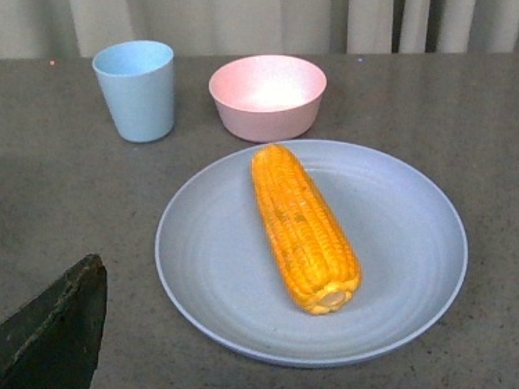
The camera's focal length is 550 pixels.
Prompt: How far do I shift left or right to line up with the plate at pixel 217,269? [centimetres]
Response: 5.9 centimetres left.

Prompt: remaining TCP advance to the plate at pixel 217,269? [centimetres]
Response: 22.5 centimetres.

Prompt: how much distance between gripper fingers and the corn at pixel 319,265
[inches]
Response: 10.1 inches.

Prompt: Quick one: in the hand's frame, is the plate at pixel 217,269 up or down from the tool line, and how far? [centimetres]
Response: 21.0 centimetres down.

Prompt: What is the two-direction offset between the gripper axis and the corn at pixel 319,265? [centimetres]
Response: 1.2 centimetres right, then 17.3 centimetres down.

